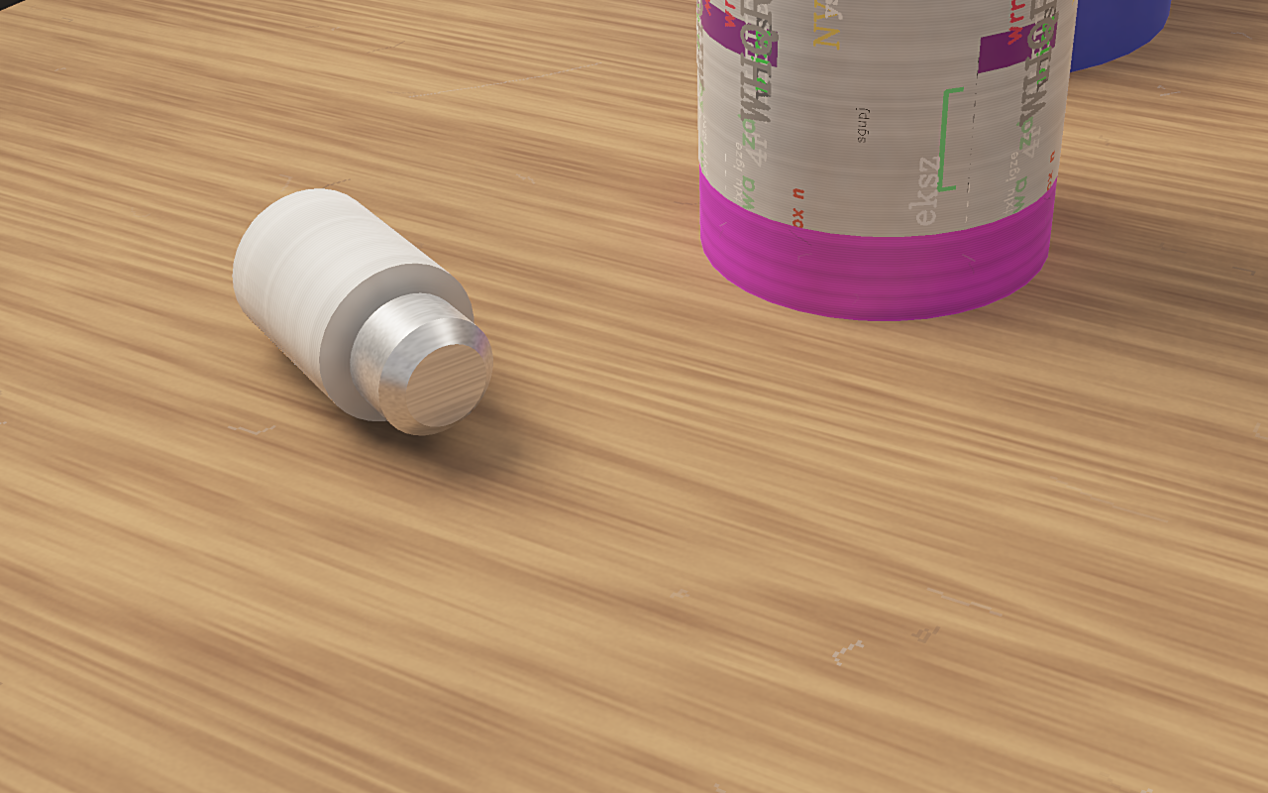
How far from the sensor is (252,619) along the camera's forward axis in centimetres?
21.1

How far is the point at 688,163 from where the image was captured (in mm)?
317

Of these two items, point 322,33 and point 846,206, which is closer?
point 846,206

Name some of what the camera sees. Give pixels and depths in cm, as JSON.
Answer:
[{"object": "plug", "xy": [363, 312], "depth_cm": 23.5}]

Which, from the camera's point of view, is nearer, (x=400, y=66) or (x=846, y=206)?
(x=846, y=206)

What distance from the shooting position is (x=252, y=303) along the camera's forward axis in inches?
9.89

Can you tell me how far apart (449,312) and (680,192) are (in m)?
0.086

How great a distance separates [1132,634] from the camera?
203 mm

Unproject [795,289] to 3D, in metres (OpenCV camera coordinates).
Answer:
(0.026, -0.017, 0.268)

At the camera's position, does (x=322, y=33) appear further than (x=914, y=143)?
Yes

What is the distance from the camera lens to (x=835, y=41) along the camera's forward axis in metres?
0.242

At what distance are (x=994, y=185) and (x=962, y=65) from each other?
0.86 inches

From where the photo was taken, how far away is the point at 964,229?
0.259m

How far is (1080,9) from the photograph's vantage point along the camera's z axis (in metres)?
0.339

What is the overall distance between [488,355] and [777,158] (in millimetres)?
56

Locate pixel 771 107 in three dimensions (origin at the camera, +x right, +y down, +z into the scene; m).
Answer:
(0.021, -0.043, 0.254)

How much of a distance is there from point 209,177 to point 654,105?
0.088m

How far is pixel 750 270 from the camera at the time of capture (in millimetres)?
272
